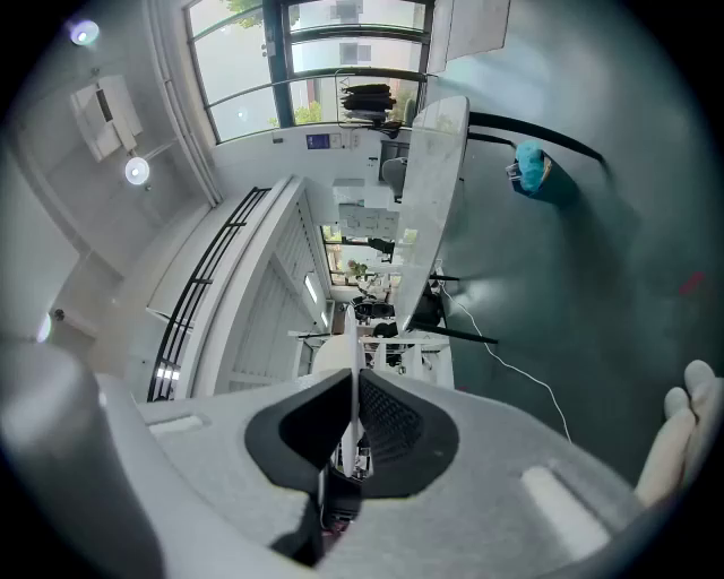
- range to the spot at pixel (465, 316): 143.8 centimetres.
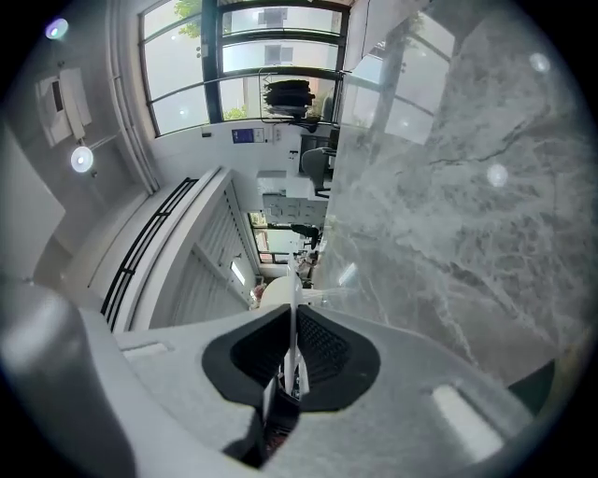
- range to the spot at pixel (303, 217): 365.9 centimetres.
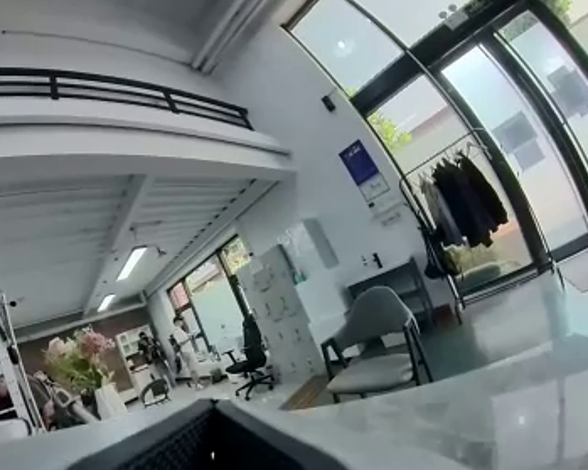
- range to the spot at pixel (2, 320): 67.5 centimetres.
